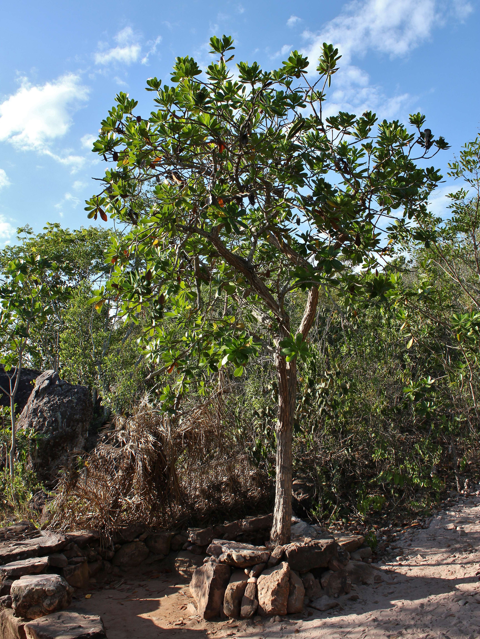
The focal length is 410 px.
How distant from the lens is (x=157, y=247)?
3.75 metres

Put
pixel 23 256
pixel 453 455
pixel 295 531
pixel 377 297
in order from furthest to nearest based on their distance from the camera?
pixel 23 256, pixel 453 455, pixel 295 531, pixel 377 297

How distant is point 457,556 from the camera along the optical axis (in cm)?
429

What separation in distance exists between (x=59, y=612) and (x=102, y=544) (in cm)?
151

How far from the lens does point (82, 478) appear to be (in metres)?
5.39

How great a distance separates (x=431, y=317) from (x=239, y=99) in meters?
3.71

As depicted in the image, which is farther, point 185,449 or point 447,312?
point 447,312

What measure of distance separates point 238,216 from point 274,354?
1.83 metres

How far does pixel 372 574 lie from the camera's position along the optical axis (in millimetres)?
4133

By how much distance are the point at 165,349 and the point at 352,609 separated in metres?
2.77

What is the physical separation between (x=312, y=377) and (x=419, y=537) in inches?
89.3

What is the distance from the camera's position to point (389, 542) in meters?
4.98

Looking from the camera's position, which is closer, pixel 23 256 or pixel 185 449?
pixel 185 449

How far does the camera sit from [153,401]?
468 cm

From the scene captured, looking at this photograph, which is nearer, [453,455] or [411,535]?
[411,535]

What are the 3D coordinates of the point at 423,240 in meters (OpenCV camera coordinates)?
(1.77, -0.76, 4.00)

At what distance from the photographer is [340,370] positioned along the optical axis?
604cm

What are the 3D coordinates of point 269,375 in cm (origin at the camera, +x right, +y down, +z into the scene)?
(45, 87, 645)

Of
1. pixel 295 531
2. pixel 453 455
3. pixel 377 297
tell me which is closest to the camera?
pixel 377 297

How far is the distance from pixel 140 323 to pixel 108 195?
608 centimetres

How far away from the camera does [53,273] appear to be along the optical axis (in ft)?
30.0

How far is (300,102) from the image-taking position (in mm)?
3662

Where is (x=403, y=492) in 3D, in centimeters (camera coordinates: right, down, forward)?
(229, 243, 580)
